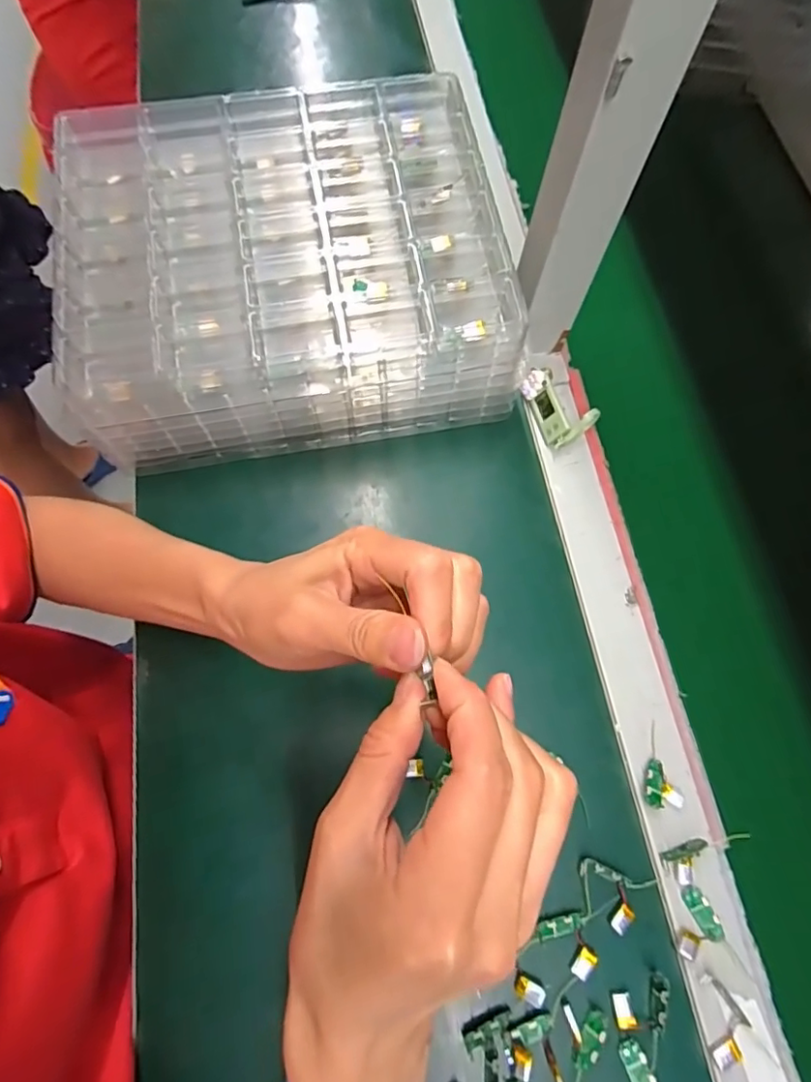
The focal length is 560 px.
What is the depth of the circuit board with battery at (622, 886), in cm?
32.3
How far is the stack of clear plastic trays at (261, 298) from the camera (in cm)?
42.6
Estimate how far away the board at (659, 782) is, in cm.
34.9
